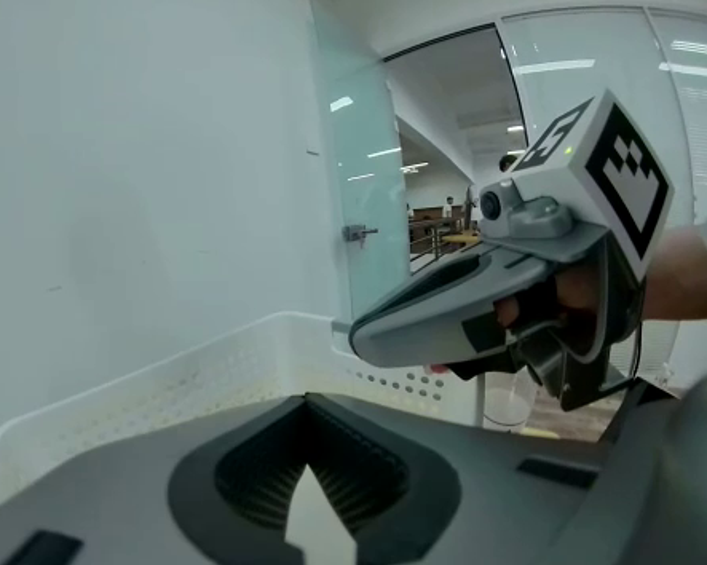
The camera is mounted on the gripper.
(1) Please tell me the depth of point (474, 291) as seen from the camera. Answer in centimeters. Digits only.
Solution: 11
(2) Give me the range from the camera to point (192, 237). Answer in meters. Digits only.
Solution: 0.62
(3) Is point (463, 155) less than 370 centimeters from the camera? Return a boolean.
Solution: false
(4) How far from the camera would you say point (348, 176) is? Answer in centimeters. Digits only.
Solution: 121
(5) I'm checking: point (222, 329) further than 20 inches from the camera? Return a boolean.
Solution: true
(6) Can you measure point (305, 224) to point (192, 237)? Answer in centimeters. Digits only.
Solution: 51
